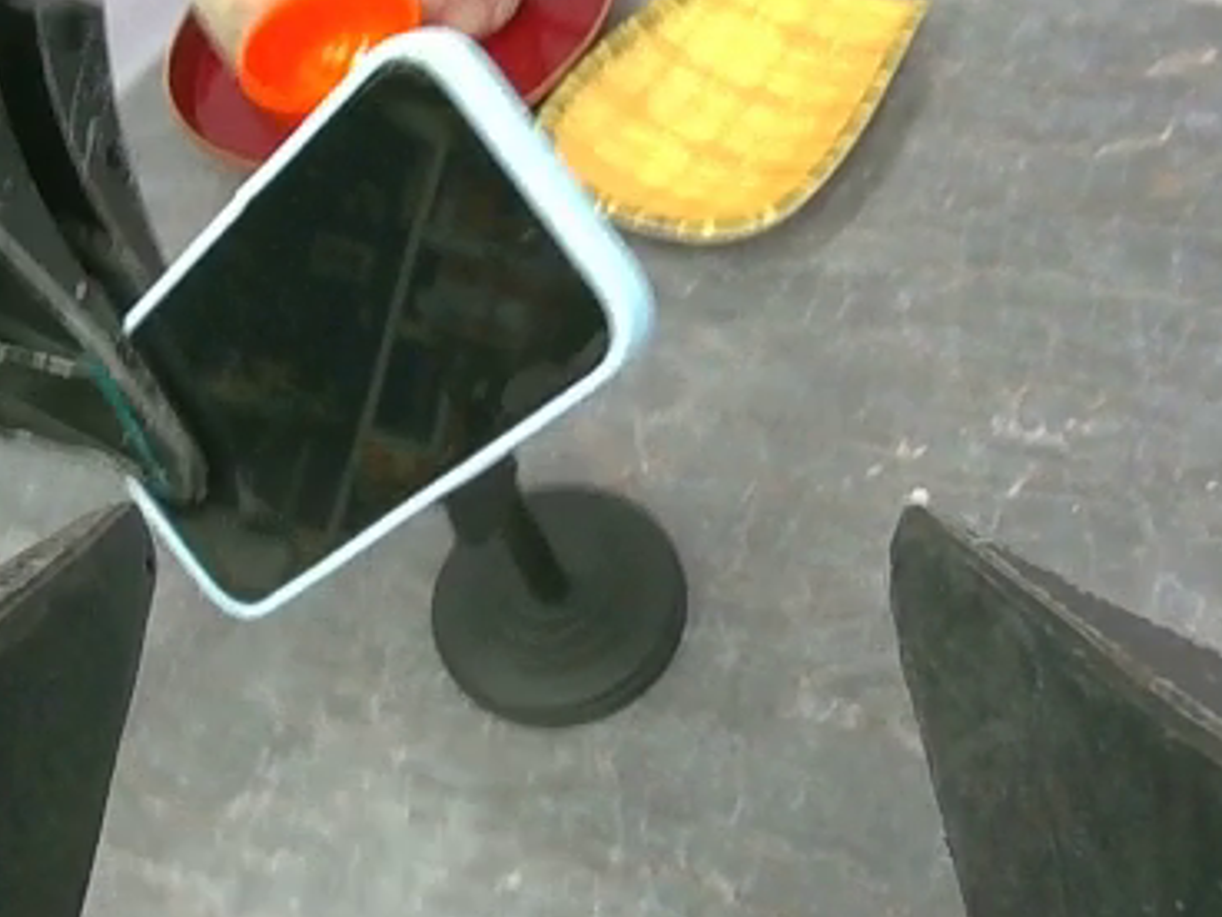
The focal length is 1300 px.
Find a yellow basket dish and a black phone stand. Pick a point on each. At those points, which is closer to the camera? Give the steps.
Yellow basket dish: pixel (722, 104), depth: about 72.2 cm
Black phone stand: pixel (559, 603), depth: about 55.6 cm
Compare the depths: 55.6 < 72.2
Closer to the camera: black phone stand
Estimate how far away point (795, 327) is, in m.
0.63
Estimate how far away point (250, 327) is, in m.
0.28
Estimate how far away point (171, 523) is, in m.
0.31
